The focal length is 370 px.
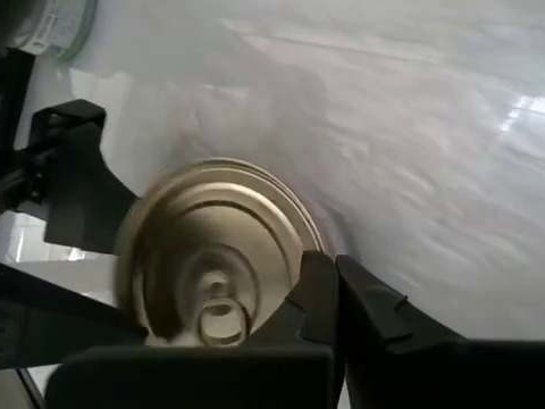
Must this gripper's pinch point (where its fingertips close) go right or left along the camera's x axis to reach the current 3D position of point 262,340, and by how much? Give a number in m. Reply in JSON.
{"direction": "left", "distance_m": 0.020}

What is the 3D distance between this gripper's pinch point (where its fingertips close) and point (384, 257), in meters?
0.035

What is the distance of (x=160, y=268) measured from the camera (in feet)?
0.436

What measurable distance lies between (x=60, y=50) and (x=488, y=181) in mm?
316

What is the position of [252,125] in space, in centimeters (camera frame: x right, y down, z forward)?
(-0.9, -3.9, 17.9)

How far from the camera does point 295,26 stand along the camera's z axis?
166 mm

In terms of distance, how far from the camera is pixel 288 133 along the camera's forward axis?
0.165 meters

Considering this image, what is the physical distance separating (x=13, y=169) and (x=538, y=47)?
206 millimetres

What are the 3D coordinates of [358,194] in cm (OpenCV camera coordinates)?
(3.4, -0.4, 14.2)

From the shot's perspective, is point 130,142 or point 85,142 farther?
point 130,142

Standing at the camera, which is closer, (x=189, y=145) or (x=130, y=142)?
(x=189, y=145)

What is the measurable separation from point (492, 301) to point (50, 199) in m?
0.188

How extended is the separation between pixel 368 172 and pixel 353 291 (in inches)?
2.89

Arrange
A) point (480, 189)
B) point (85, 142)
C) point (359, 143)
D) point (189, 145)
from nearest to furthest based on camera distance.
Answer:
1. point (480, 189)
2. point (359, 143)
3. point (85, 142)
4. point (189, 145)

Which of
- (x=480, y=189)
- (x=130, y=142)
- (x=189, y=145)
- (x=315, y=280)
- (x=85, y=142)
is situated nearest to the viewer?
(x=315, y=280)

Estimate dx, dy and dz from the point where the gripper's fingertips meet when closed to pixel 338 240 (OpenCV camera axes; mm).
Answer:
(8, -4, 38)

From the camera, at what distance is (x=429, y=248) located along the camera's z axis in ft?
0.409

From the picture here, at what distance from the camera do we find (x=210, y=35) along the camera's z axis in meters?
0.201

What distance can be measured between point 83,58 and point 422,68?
261mm

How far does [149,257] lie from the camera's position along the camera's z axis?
134mm

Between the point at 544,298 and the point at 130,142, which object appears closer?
the point at 544,298

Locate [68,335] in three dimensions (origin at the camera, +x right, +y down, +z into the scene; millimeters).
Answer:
(-61, 40, 113)

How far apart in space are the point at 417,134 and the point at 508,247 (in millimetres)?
49

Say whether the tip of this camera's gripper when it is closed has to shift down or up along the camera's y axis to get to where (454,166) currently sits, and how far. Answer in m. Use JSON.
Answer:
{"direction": "up", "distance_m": 0.032}

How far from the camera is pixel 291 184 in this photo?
0.162 metres

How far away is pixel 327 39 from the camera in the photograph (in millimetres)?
155

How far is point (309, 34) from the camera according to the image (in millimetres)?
161
